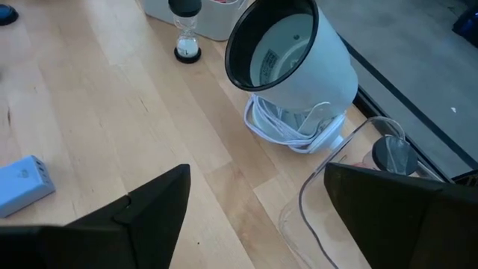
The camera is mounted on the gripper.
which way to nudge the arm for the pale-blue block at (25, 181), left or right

Left

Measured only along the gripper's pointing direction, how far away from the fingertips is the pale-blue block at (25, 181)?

About 5.3 in

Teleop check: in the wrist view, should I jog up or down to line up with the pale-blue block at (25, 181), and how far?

3.5 in down

